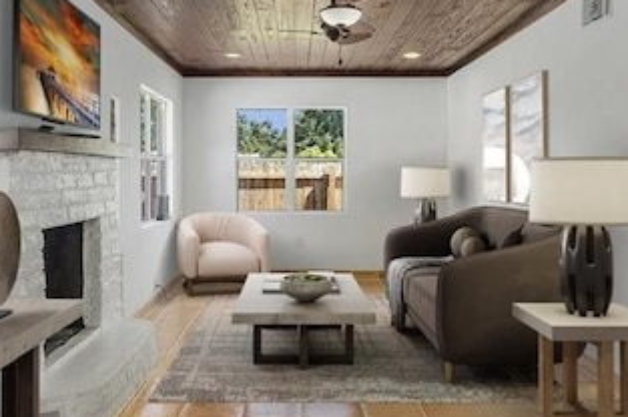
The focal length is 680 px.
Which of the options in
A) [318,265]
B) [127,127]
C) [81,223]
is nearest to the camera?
[81,223]

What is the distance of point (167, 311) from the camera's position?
19.7 feet

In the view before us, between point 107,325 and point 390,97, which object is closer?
point 107,325

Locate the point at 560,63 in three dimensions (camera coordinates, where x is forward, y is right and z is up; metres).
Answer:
(4.61, 1.65, 0.99)

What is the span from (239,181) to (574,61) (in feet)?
14.5

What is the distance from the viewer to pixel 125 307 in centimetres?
521

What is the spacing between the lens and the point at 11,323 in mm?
2325

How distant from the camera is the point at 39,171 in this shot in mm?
3233

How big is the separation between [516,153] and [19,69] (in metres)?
3.97

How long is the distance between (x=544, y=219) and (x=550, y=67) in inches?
76.3

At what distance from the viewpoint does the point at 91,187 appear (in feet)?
13.4

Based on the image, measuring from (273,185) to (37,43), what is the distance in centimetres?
489

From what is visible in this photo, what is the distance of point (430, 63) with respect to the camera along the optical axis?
24.3 feet

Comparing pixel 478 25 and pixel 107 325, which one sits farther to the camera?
pixel 478 25

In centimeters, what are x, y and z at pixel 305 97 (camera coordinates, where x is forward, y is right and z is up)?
(795, -10, 132)

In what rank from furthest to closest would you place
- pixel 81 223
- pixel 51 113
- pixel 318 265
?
pixel 318 265 → pixel 81 223 → pixel 51 113

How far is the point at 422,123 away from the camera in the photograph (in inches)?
317

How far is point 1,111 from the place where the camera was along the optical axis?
2.97 metres

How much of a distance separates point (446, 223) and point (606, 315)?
2.66 metres

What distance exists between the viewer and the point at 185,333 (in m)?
5.19

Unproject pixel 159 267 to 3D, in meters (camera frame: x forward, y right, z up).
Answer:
(6.52, -1.50, -0.56)

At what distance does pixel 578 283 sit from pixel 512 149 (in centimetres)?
259

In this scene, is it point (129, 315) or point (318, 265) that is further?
point (318, 265)
